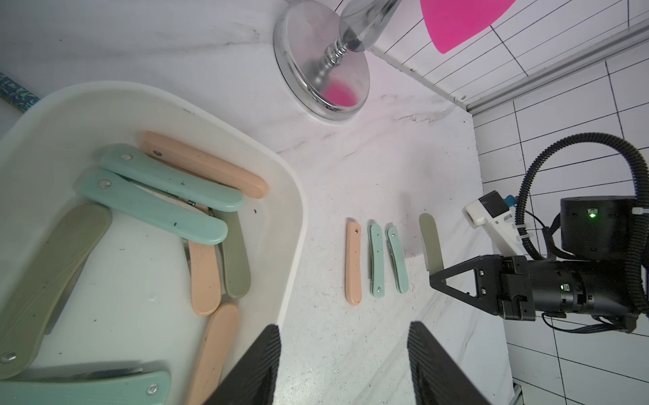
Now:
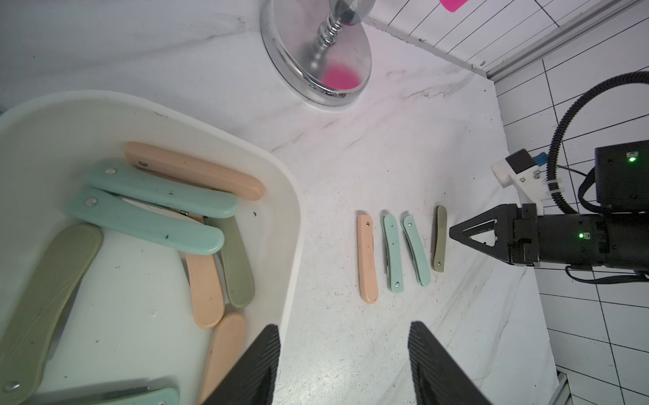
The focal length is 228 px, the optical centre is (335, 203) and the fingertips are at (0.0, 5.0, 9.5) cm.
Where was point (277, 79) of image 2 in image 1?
[284, 89]
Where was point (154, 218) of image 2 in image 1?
[164, 205]
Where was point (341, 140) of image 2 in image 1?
[337, 151]
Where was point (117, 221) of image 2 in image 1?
[128, 205]
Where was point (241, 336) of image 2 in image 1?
[235, 326]
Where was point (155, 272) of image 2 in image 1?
[158, 257]
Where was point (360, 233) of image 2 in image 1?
[349, 239]
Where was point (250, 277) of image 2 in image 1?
[247, 270]
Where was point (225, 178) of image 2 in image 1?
[234, 174]
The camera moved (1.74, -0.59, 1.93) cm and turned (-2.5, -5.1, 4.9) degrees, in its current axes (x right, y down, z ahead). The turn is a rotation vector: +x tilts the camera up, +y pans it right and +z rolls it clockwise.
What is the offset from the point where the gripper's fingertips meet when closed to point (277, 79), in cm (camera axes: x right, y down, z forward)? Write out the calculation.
Same point in image 1: (284, 89)
Lens distortion: small, but non-square pixels can throw off triangulation
Depth by eye: about 25.9 cm
Right of the camera: about -6.6 cm
Down from the camera: about -13.2 cm
From the fingertips = (right, down, depth) - fingertips = (-6.6, -13.2, 25.9) - (0.0, 5.0, 9.5) = (-6.6, -18.2, 16.4) cm
Between the fingers? no
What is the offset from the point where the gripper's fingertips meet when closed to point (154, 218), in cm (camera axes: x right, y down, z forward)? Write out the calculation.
Same point in image 1: (164, 205)
Lens distortion: small
Corrected for the turn = (164, 205) rotated by (2.5, 5.1, -4.9) degrees = (194, 208)
Shift in x = 194 - 154 = 40 px
Pixels from centre = 194 - 335 = -141 px
Depth = (focal length * move right - pixels from centre * move ahead) / shift = (228 * 1.74 - (-141) * 1.93) / 40 = (396.72 - (-272.13)) / 40 = 668.85 / 40 = 16.7 cm
Right of the camera = (x - centre x) * depth / focal length = (154 - 335) * 16.7 / 228 = -13.3 cm
Down from the camera = (y - centre y) * depth / focal length = (218 - 203) * 16.7 / 228 = 1.1 cm
From the fingertips = (right, down, depth) - fingertips = (-13.3, 1.1, 16.7) - (0.0, 5.0, 9.5) = (-13.3, -3.9, 7.2) cm
Between the fingers? no
